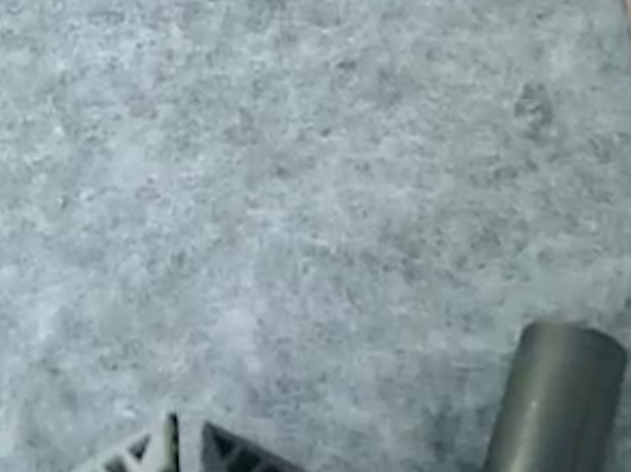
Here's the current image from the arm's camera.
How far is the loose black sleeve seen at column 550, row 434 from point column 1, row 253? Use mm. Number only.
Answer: 102
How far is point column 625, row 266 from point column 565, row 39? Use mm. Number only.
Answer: 53
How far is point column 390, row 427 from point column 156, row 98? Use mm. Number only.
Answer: 81
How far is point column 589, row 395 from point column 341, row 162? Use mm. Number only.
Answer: 66
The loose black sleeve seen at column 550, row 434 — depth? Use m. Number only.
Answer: 0.153
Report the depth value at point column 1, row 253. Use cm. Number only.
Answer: 17.9
